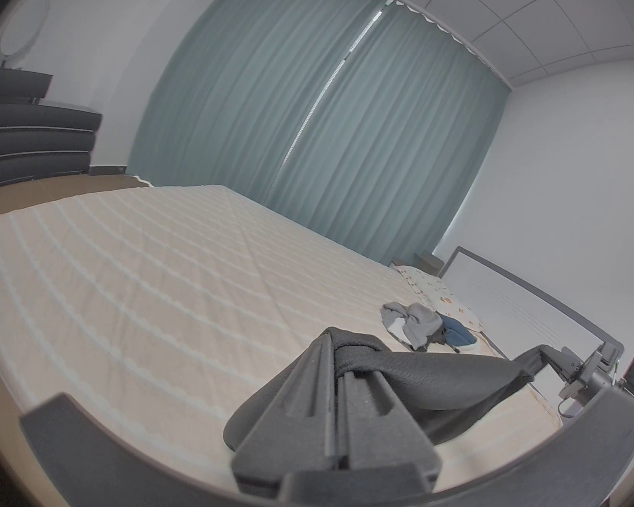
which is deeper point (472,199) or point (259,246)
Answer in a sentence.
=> Point (472,199), it's more distant.
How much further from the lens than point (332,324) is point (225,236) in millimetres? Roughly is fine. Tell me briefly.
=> By about 140 mm.
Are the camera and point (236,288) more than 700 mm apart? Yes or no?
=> no
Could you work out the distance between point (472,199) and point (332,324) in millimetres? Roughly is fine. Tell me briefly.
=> Estimated: 1893 mm.
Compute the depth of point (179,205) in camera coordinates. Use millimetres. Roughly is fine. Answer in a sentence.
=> It's 693 mm away.
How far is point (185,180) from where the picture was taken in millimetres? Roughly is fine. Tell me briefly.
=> 1559 mm, roughly.
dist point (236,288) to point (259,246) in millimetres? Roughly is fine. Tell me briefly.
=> Close to 293 mm.
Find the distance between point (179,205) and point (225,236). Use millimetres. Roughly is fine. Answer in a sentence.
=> I'd say 259 mm.
